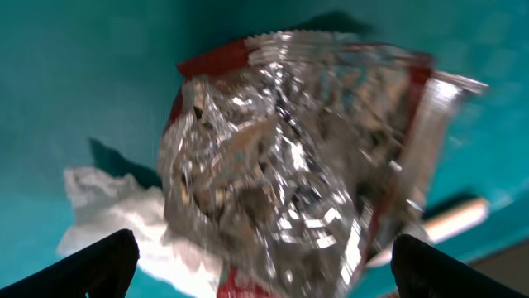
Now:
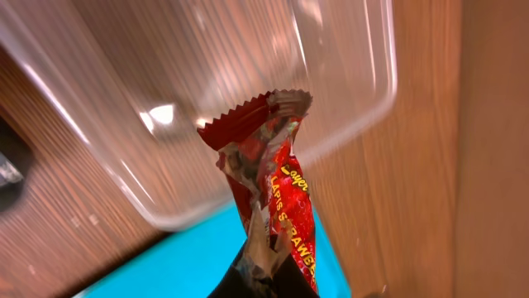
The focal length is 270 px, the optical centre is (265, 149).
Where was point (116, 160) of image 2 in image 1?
out of view
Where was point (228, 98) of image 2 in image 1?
out of view
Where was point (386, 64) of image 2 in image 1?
out of view
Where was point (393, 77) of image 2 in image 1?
out of view
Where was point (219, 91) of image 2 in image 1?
out of view
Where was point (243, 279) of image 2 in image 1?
on the gripper
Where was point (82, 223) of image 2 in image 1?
out of view
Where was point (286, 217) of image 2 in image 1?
moved
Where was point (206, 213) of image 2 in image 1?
out of view
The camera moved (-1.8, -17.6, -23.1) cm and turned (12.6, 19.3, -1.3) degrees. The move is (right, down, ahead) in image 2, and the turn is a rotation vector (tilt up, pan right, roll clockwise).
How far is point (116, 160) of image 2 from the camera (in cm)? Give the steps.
In image 1: out of view, so can't triangulate
Estimated depth ≈ 22.8 cm
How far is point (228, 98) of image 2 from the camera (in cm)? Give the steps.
In image 1: out of view, so can't triangulate
Estimated depth ≈ 24.6 cm
